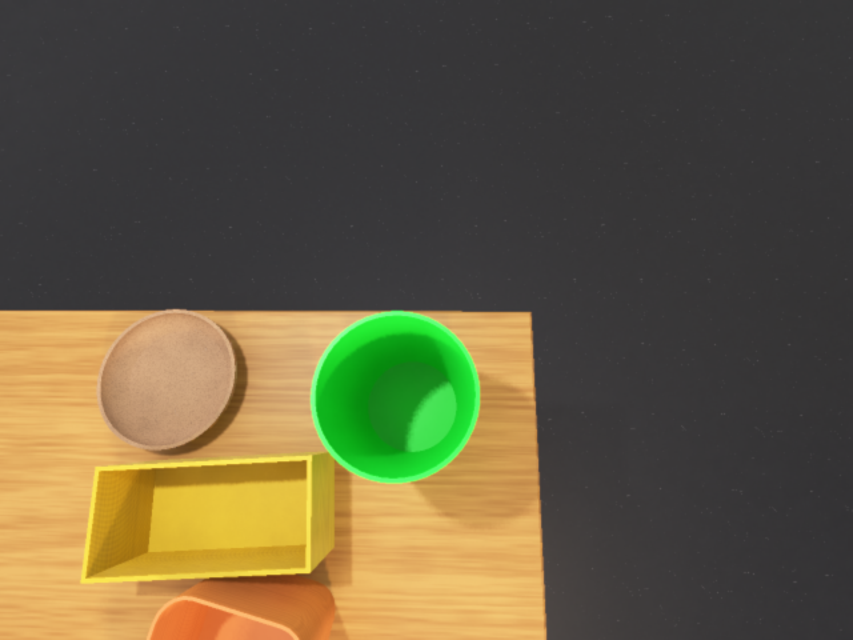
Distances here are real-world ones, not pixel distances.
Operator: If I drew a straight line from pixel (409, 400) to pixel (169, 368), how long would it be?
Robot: 21.3 cm
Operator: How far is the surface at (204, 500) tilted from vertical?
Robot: 90°
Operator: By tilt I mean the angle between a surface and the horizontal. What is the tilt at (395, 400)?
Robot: 0°
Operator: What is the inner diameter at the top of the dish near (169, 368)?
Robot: 11.0 cm
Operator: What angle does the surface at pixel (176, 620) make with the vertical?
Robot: 0°
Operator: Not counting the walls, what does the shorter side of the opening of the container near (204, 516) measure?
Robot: 6.7 cm
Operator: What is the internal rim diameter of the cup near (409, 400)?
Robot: 8.7 cm
